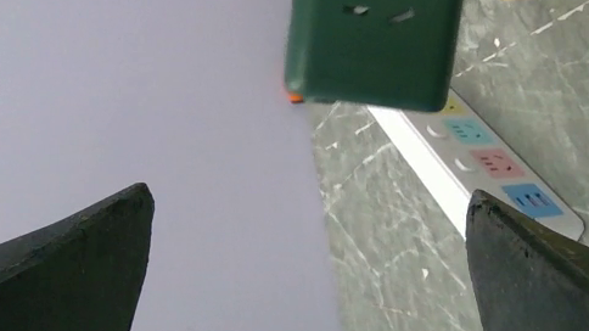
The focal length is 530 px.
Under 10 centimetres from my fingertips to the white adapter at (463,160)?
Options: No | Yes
No

